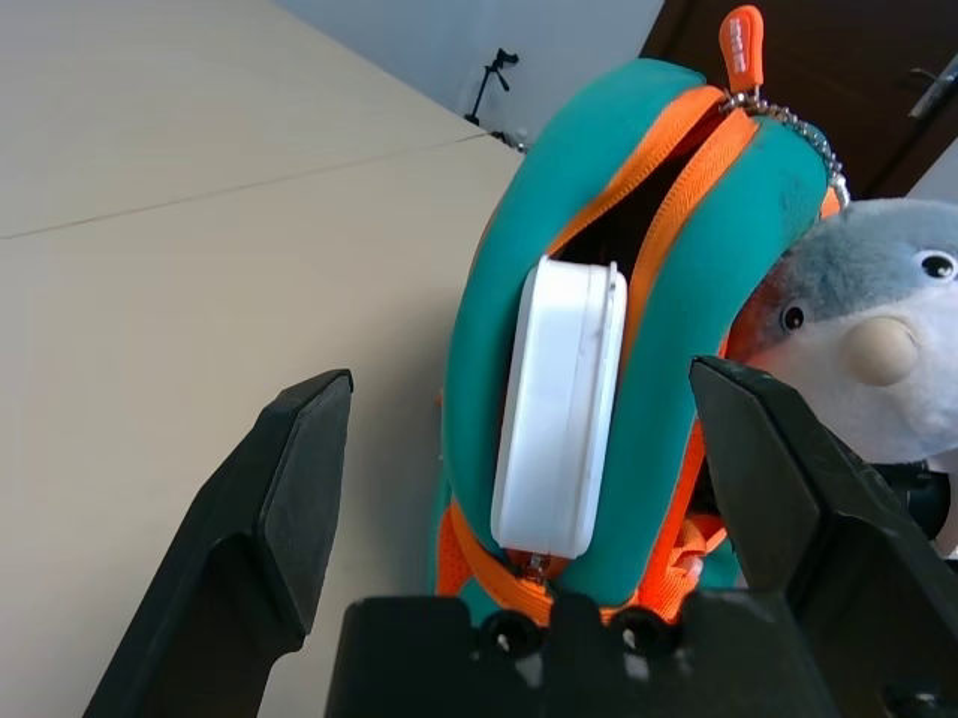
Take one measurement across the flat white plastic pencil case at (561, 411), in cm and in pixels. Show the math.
Physical span ~ 2.9 cm
Edges: (506, 403), (610, 418)
Span in pixels = sqrt((610 - 506)**2 + (418 - 403)**2) = 105 px
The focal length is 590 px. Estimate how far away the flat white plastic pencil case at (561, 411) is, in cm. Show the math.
Distance = focal length * physical span / span in pixels = 590 * 2.9 / 105 = 16.3 cm
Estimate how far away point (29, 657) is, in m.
0.217
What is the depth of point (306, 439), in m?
0.097
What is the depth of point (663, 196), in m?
0.176
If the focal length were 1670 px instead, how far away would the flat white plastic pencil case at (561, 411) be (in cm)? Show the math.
Distance = focal length * physical span / span in pixels = 1670 * 2.9 / 105 = 46.1 cm
